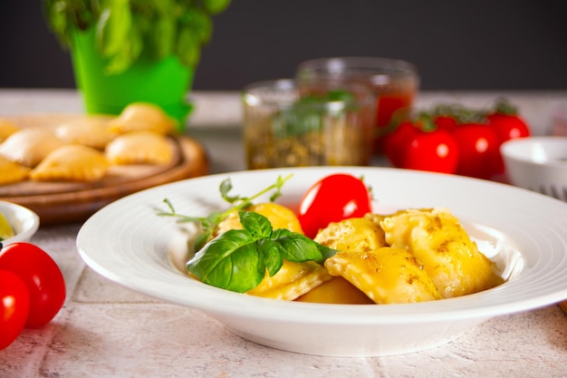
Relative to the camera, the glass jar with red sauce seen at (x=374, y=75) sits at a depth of 97 cm.
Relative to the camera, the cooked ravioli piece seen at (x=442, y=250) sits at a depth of 60 cm.
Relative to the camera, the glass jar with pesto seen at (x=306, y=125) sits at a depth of 82 cm.
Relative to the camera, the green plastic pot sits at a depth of 98 cm.
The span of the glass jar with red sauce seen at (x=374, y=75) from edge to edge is 9 cm.
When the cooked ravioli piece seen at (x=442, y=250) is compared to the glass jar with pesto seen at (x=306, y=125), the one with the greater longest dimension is the glass jar with pesto.
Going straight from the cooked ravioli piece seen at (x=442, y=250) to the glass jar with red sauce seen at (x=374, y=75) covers 39 cm.
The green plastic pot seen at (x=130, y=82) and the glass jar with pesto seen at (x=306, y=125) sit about 22 cm from each other.
